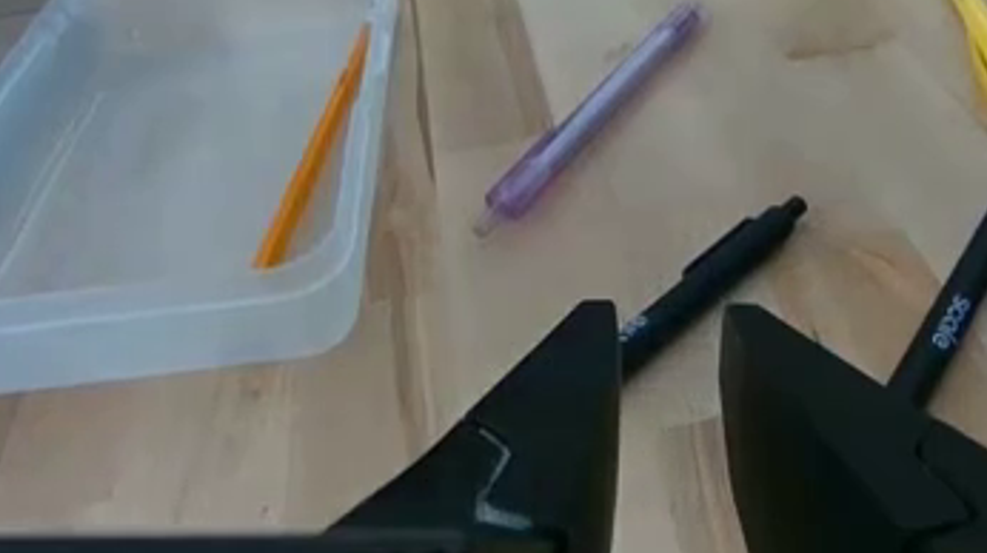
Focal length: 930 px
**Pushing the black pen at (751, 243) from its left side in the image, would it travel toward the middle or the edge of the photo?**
The edge

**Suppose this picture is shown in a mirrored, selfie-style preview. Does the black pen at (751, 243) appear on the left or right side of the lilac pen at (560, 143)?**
Left

